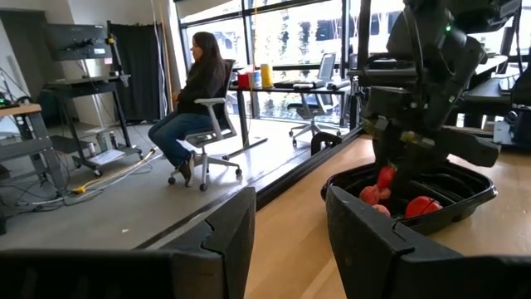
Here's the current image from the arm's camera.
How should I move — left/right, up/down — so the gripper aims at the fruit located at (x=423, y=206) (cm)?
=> 19.8 centimeters to the right and 13.5 centimeters down
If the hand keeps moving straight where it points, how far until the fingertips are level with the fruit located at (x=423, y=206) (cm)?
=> 21.7 centimeters
